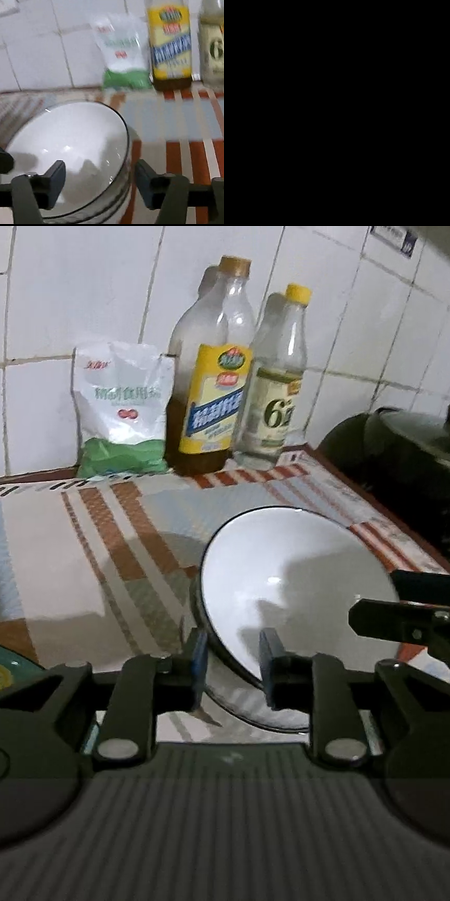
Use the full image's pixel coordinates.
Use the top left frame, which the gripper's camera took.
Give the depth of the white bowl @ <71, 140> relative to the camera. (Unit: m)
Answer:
0.222 meters
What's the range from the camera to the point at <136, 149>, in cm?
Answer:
31.3 centimeters
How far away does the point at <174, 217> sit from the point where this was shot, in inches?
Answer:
2.5 inches
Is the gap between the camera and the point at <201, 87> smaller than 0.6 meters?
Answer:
yes
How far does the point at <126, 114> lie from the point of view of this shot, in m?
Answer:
0.389 meters
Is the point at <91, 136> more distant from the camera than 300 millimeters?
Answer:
no
